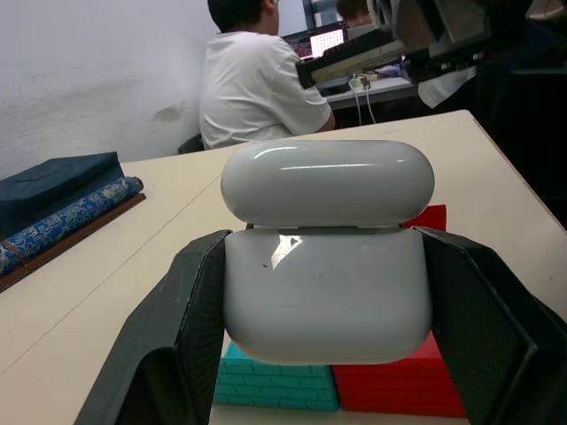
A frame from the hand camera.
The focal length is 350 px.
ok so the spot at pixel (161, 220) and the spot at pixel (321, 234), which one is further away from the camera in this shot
The spot at pixel (161, 220).
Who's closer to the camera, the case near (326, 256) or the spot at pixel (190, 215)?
The case near (326, 256).
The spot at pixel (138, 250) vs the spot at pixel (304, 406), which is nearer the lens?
The spot at pixel (304, 406).
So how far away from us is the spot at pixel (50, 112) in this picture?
31.7 inches.
